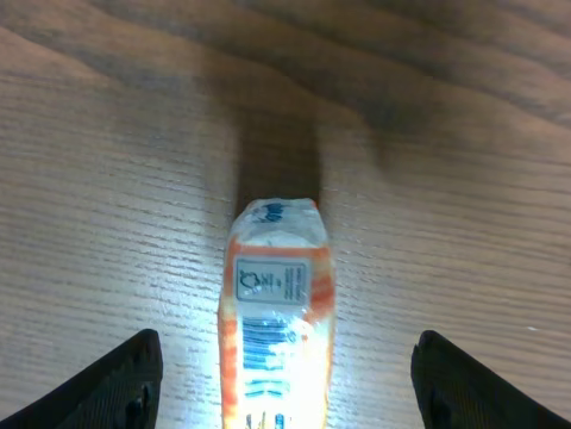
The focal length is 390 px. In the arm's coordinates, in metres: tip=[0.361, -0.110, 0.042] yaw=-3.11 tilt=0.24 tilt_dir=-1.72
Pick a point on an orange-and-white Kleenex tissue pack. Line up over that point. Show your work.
Orange-and-white Kleenex tissue pack: pixel (276, 314)
Spot straight below the gripper: (279, 349)
Error right in the picture ≈ -0.001 m
Error up in the picture ≈ 0.010 m
Picture right, in the arm's axes = (cos(yaw), sin(yaw)) = (cos(-3.11), sin(-3.11)) = (-1.000, -0.032)
Picture up, in the arm's axes = (-sin(yaw), cos(yaw)) = (0.032, -1.000)
Move = error right × picture right + error up × picture up = -0.001 × (-1.000, -0.032) + 0.010 × (0.032, -1.000) = (0.001, -0.010) m
New position = tip + move = (0.361, -0.110) + (0.001, -0.010) = (0.362, -0.120) m
Distance to move = √(0.001² + (-0.010)²) = 0.010 m
Lined up before the move (within 0.02 m)? 0.010 < 0.02, so yes
